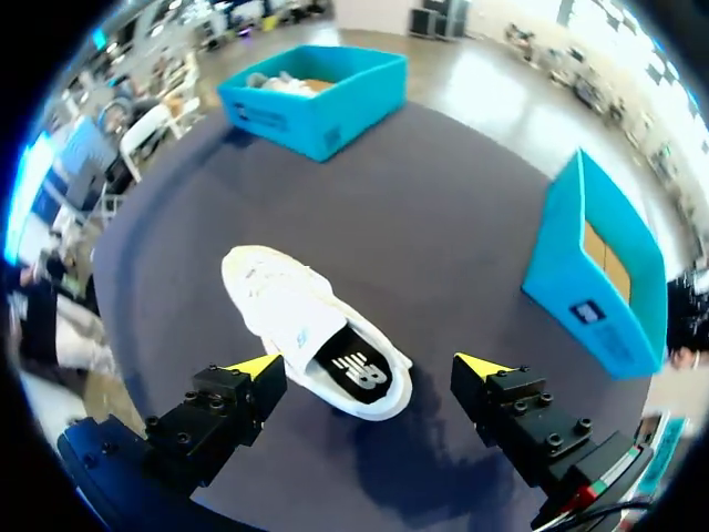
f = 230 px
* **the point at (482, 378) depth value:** 7.6 centimeters
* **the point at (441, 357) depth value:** 28.4 centimeters
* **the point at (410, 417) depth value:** 25.6 centimeters
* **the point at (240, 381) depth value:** 7.1 centimeters
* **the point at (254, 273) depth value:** 24.0 centimeters
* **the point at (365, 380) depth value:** 24.1 centimeters
